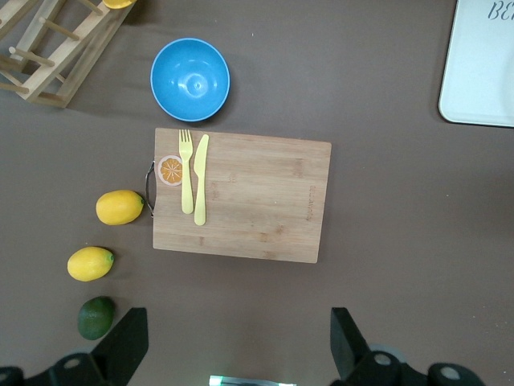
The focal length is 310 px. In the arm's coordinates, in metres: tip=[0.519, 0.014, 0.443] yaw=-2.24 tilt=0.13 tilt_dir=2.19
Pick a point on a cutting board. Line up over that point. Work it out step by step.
Cutting board: at (265, 181)
Where the gripper would land: (262, 179)
Gap right in the picture ≈ 0.005 m
Gap up in the picture ≈ -0.003 m
Picture right, in the arm's axes = (cos(yaw), sin(yaw)) = (cos(-2.24), sin(-2.24)) = (-0.620, -0.784)
Picture up, in the arm's axes = (-sin(yaw), cos(yaw)) = (0.784, -0.620)
Move = gap right × picture right + gap up × picture up = 0.005 × (-0.620, -0.784) + (-0.003) × (0.784, -0.620) = (-0.005, -0.002) m
Goal = tip + move = (0.519, 0.014) + (-0.005, -0.002) = (0.514, 0.012) m
Length of the move = √((-0.005)² + (-0.002)²) = 0.005 m
Lined up already (within 0.02 m)? 0.005 < 0.02, so yes
